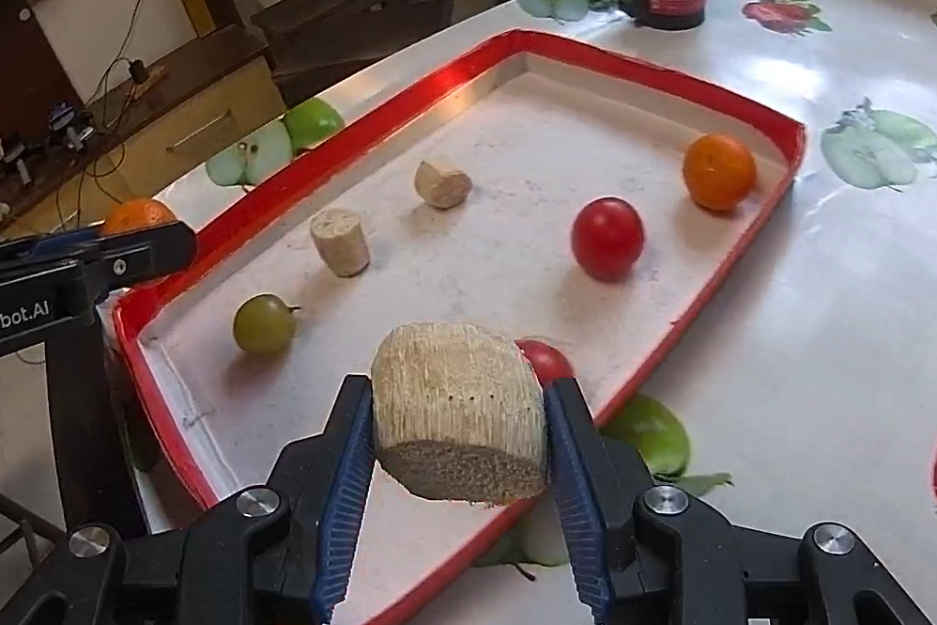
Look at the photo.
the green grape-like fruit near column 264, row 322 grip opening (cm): 2.7
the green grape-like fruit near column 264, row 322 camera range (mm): 236
